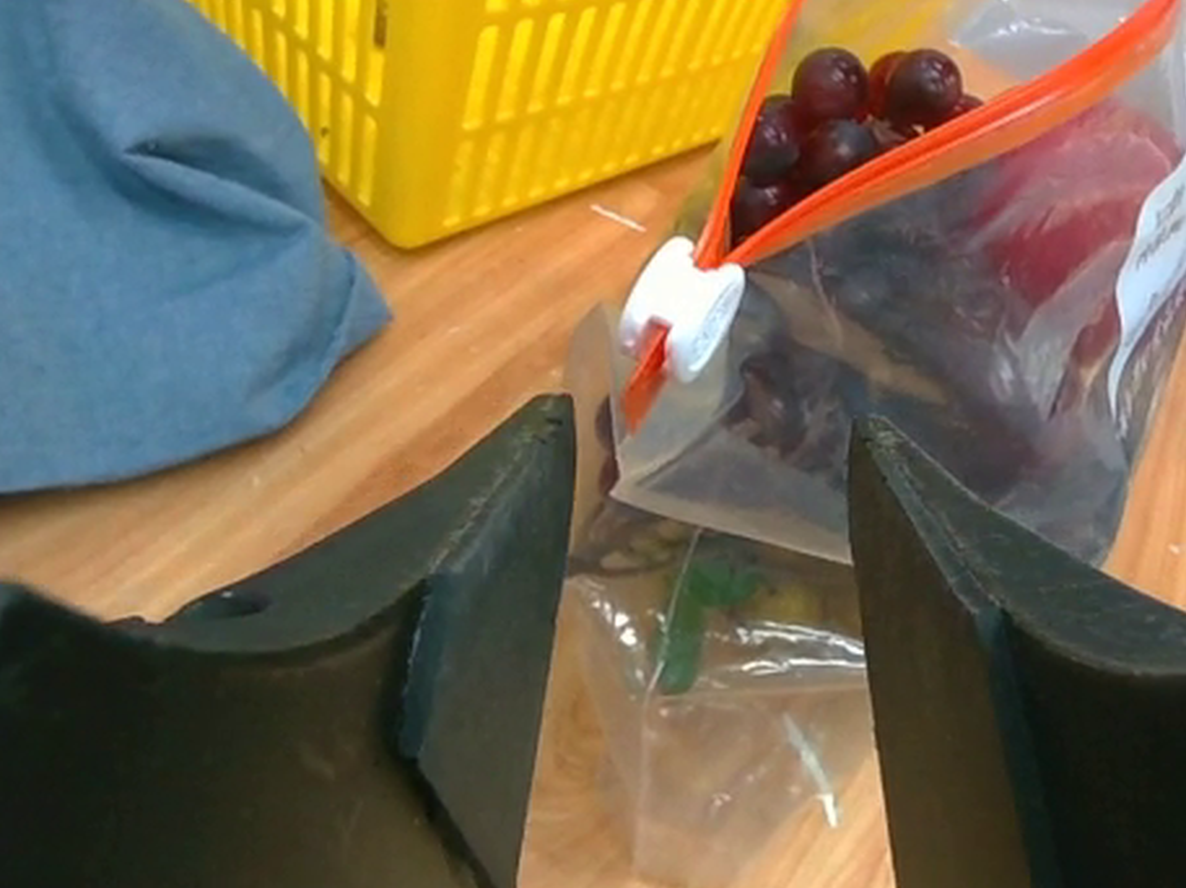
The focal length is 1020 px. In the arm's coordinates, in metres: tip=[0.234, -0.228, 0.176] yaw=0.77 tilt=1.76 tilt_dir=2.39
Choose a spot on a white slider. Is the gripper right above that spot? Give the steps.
White slider: pixel (678, 294)
Where the gripper would land: (523, 870)
Error right in the image ≈ -0.006 m (as if seen from straight overhead; perspective puts the point's pixel right of the landing spot)
Error up in the image ≈ 0.028 m
Image right, in the arm's axes = (cos(yaw), sin(yaw)) = (cos(0.77), sin(0.77)) = (0.718, 0.696)
Image up, in the arm's axes = (-sin(yaw), cos(yaw)) = (-0.696, 0.718)
Move = error right × image right + error up × image up = -0.006 × (0.718, 0.696) + 0.028 × (-0.696, 0.718) = (-0.024, 0.016) m
New position = tip + move = (0.234, -0.228) + (-0.024, 0.016) = (0.210, -0.212) m
Length of the move = √((-0.024)² + 0.016²) = 0.029 m
Lined up (within 0.02 m)? 0.029 ≥ 0.02, so no
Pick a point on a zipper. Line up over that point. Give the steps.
Zipper: pixel (1065, 92)
Where the gripper would land: (523, 870)
Error right in the image ≈ 0.052 m
Error up in the image ≈ 0.059 m
Image right, in the arm's axes = (cos(yaw), sin(yaw)) = (cos(0.77), sin(0.77)) = (0.718, 0.696)
Image up, in the arm's axes = (-sin(yaw), cos(yaw)) = (-0.696, 0.718)
Move = error right × image right + error up × image up = 0.052 × (0.718, 0.696) + 0.059 × (-0.696, 0.718) = (-0.004, 0.079) m
New position = tip + move = (0.234, -0.228) + (-0.004, 0.079) = (0.230, -0.149) m
Length of the move = √((-0.004)² + 0.079²) = 0.079 m
Lined up already (within 0.02 m)? 0.079 ≥ 0.02, so no
